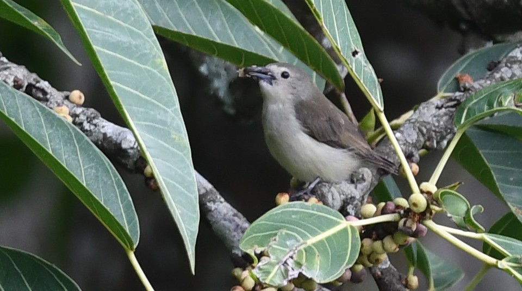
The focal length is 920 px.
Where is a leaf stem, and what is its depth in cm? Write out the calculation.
Pixel: (398, 150)
Edges: (376, 108), (417, 191)
Size in pixels = √((417 - 376)² + (191 - 108)²) = 93 px
Actual size ≈ 3.6 cm
Depth = focal length × actual size / size in pixels = 920 × 3.6 / 93 = 35.6 cm
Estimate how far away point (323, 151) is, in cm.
50.7
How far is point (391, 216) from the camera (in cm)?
34.3
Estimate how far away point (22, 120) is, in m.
0.312
